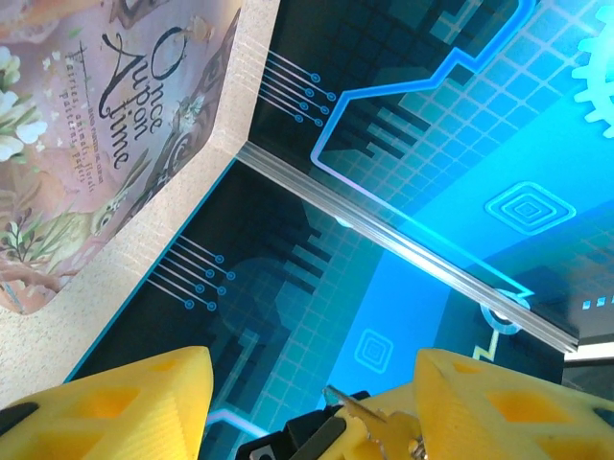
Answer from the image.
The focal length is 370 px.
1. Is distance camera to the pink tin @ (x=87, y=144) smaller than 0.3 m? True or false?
true
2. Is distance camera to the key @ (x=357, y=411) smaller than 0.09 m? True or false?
false
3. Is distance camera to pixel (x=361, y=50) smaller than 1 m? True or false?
true
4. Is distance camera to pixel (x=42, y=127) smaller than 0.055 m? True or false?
false
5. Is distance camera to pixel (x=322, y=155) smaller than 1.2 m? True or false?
true
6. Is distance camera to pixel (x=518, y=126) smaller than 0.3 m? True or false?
false
